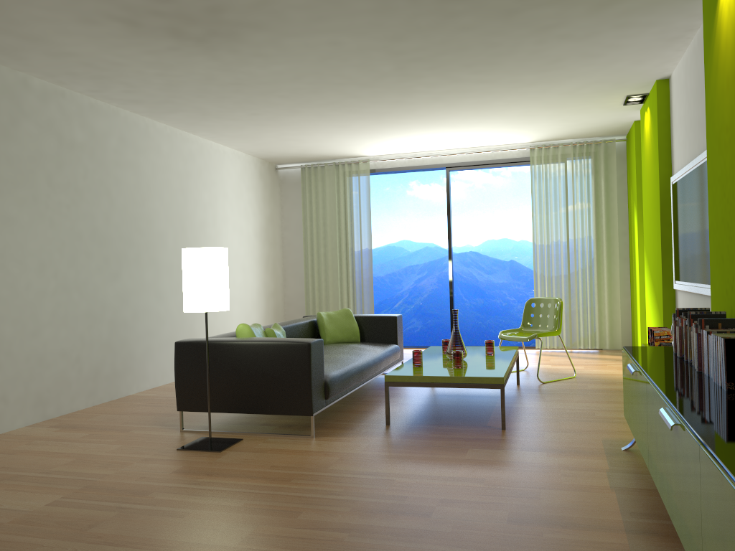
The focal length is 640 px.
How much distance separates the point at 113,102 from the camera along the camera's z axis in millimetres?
5634

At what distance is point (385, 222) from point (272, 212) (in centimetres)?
606

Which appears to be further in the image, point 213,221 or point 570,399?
point 213,221

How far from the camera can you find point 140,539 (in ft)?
8.49

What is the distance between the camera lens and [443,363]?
486cm

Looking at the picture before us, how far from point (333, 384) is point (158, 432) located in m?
1.24

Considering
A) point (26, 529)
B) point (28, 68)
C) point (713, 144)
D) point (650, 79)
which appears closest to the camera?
point (26, 529)

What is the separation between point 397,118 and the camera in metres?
6.57

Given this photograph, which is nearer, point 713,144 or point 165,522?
point 165,522

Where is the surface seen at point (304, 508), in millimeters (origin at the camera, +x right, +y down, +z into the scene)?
(-284, 1055, 2882)

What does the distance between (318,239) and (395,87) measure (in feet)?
12.4

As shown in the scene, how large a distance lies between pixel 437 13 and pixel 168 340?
4.19m

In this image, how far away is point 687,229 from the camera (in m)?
4.69

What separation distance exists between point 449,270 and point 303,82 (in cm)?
399

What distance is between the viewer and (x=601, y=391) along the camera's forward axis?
5.34 metres

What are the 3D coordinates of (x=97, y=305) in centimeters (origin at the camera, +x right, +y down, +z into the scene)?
(-232, 26, 547)

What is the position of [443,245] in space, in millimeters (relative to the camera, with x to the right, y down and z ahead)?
(1760, -703, 14659)

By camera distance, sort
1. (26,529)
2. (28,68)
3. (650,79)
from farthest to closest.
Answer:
(650,79)
(28,68)
(26,529)

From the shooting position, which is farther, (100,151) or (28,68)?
(100,151)

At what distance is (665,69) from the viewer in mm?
5191

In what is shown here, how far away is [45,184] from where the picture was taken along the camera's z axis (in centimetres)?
495

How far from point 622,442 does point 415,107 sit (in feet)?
12.0

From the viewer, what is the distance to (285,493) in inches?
121
